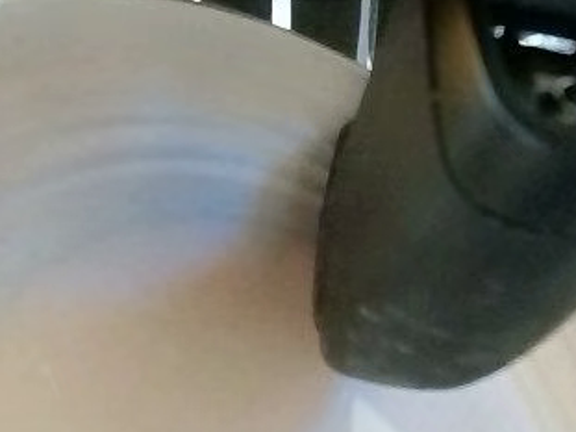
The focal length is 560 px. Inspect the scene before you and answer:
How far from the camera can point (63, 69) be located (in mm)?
81

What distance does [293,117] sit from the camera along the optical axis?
91mm

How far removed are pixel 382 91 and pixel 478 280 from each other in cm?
2.3

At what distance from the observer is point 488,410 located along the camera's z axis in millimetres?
115

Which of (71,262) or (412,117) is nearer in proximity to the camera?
(412,117)

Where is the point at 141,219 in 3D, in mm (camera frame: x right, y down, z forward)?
(-24, 0, 94)

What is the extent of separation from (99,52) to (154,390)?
0.178 feet

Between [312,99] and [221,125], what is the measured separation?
1.5 cm

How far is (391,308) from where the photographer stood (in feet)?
0.235

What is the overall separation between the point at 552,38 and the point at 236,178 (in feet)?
0.185

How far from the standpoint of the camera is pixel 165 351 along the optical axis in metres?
0.098

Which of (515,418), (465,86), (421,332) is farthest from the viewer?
(515,418)

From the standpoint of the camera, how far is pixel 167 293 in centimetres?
9.8

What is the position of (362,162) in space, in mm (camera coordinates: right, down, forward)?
(9, -7, 68)

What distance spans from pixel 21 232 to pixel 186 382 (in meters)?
0.036

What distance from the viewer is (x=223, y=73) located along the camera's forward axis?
0.087 meters

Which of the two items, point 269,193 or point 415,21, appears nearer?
point 415,21

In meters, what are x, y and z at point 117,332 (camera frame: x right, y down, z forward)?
(-0.028, 0.019, 0.097)

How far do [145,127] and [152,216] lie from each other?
0.015 metres

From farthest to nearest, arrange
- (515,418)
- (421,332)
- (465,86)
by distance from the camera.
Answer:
(515,418) → (421,332) → (465,86)

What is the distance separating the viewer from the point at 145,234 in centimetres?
9.5

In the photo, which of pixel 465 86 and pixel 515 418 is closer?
pixel 465 86

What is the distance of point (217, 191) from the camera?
9.4 cm
